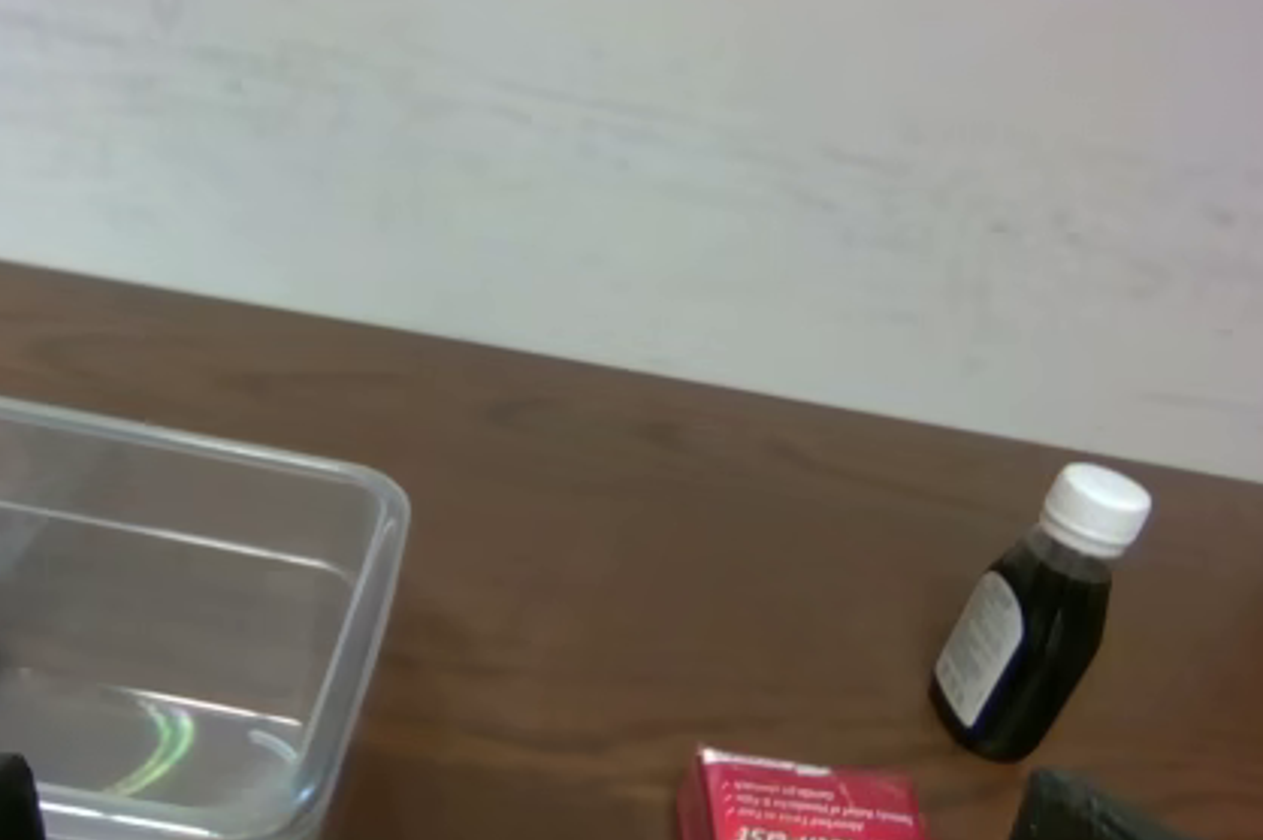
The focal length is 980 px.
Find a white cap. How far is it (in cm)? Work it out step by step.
Position in the image: (1098, 503)
Endpoints: (1076, 547), (1114, 472)
Size in pixels = √((1114 - 1076)² + (547 - 472)²) = 84 px
Real size ≈ 2.9 cm
Depth = focal length × real size / size in pixels = 980 × 2.9 / 84 = 33.8 cm
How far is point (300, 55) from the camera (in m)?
0.53
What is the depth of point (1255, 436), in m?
0.63
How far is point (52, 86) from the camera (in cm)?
54.2
